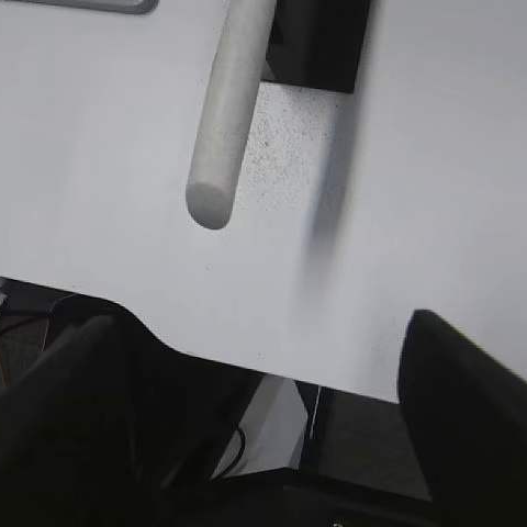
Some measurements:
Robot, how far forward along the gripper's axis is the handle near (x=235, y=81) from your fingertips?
107 millimeters

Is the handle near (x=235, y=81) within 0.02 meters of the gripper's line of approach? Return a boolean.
false

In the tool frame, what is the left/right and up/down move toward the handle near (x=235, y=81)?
left by 8 millimeters, up by 45 millimeters

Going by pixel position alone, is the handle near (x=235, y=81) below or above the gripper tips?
above

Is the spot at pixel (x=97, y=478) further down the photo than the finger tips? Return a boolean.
true

